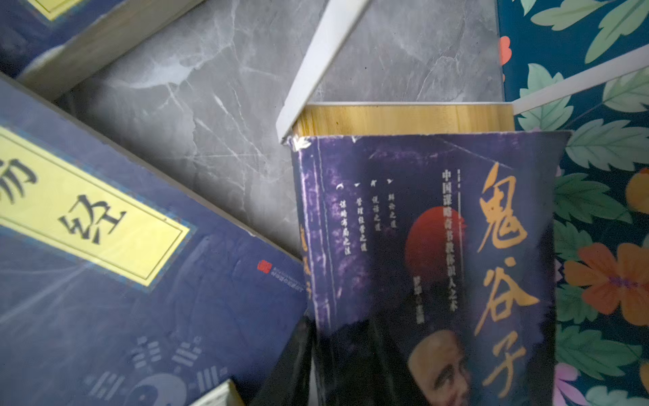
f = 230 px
What's the camera depth reading for the point at (596,260)?
A) 230 mm
B) 158 mm
Answer: A) 230 mm
Depth estimate for the shelf at (404,119), please.
A) 103 mm
B) 144 mm
Answer: B) 144 mm
how far away is the point at (136,53) from the camera in this shot
A) 116 mm
B) 232 mm
C) 463 mm
Answer: A) 116 mm
Which one's nearer, the point at (370,265) or the point at (543,295)?
A) the point at (370,265)
B) the point at (543,295)
Answer: A) the point at (370,265)
What's the depth of the point at (544,149) in this frame?
A) 217 mm
B) 131 mm
C) 79 mm
D) 358 mm
Answer: B) 131 mm
Estimate depth: the point at (593,37).
A) 28 mm
B) 220 mm
C) 56 mm
D) 111 mm
Answer: B) 220 mm
Let me know the depth of the point at (339,143).
A) 89 mm
B) 160 mm
C) 50 mm
D) 287 mm
Answer: A) 89 mm
